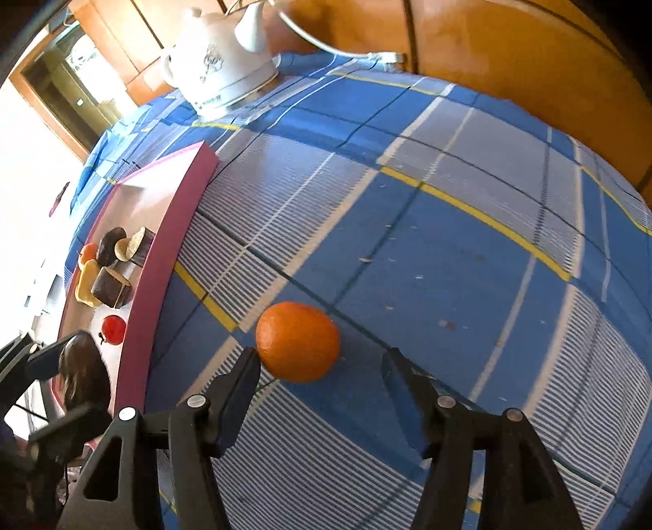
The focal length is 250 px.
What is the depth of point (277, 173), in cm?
19.7
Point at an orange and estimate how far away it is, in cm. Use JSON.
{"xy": [297, 341], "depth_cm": 10.4}
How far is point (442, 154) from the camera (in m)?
0.169
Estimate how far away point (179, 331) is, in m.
0.159
